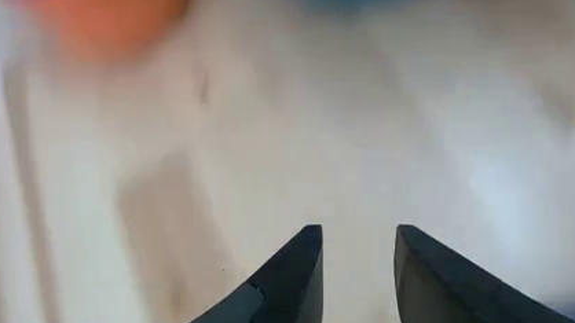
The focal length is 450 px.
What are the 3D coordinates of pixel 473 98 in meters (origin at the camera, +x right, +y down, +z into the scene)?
(0.076, -0.026, 0.177)

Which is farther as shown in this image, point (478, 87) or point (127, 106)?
point (127, 106)

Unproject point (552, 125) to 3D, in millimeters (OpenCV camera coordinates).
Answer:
(102, -14, 165)

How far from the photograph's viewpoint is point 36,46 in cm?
25.4

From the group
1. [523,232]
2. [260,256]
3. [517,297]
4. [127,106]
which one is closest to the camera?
[517,297]

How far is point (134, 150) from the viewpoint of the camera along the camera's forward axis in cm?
21.0

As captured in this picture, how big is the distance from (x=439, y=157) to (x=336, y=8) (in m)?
0.088

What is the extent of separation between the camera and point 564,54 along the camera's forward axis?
17.4cm

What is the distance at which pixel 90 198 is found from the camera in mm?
206

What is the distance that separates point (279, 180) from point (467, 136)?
77 mm

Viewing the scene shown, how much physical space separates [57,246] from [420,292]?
0.566 feet

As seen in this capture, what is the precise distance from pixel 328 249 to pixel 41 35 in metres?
0.202

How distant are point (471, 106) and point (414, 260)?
0.112 metres

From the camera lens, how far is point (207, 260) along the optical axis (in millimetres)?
180

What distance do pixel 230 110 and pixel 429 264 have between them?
14.1 centimetres

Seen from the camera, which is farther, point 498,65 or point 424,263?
point 498,65

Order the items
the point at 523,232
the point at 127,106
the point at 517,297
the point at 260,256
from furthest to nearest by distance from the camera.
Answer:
1. the point at 127,106
2. the point at 260,256
3. the point at 523,232
4. the point at 517,297

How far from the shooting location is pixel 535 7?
0.185 metres

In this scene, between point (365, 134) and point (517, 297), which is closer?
point (517, 297)

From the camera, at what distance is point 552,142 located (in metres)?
0.162

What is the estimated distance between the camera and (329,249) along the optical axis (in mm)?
169

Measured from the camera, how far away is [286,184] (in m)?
0.183

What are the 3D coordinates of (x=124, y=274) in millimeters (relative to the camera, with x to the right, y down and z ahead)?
(-66, 46, 187)
